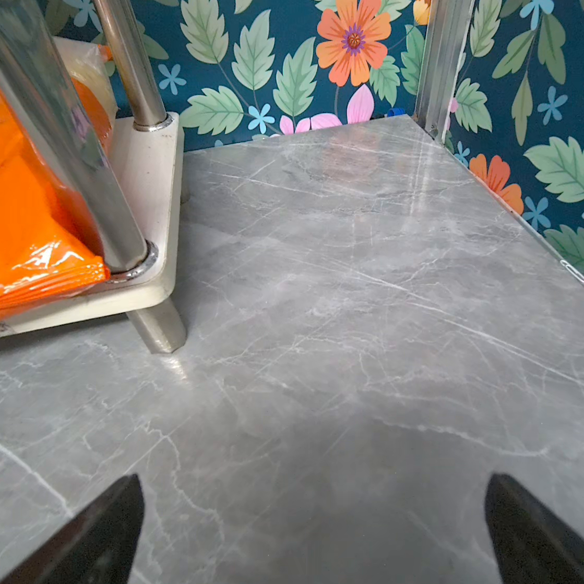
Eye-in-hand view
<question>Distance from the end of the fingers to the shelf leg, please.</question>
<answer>5.6 inches</answer>
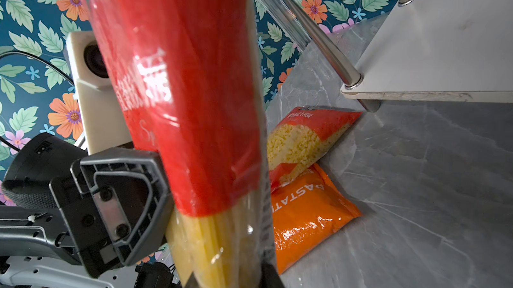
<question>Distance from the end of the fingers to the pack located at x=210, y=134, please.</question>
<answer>2.5 inches</answer>
